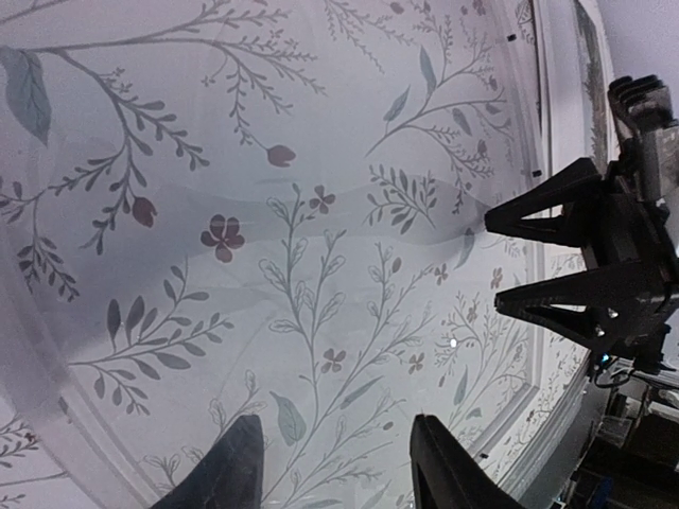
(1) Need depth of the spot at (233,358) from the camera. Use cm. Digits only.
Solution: 13.8
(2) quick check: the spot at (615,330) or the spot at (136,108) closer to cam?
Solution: spot at (136,108)
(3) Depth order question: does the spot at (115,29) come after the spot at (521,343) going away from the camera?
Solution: no
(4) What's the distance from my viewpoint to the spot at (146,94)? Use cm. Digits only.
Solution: 10.6
